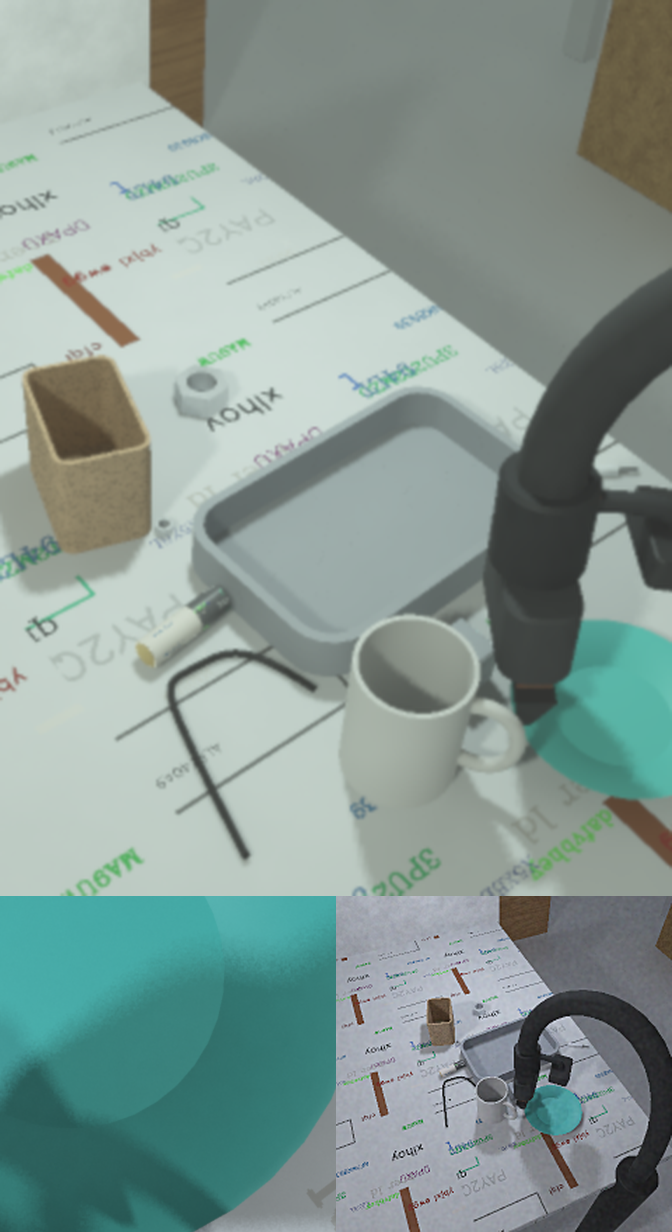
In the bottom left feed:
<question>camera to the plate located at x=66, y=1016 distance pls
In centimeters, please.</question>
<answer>14.5 cm</answer>
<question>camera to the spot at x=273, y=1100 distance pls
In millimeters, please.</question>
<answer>151 mm</answer>
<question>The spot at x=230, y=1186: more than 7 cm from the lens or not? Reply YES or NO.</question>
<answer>YES</answer>
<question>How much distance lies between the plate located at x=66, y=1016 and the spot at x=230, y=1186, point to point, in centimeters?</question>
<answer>6.1 cm</answer>
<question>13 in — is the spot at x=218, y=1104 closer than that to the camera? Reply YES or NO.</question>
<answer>YES</answer>
